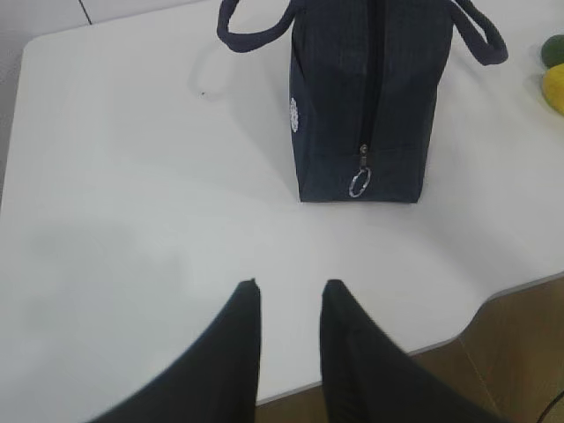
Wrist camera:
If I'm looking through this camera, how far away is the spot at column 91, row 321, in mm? 415 mm
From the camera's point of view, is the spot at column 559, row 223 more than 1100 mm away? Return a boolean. false
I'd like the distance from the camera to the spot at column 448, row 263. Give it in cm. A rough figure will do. 42 cm
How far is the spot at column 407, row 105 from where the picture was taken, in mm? 370 mm
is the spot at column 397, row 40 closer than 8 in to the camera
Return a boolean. false
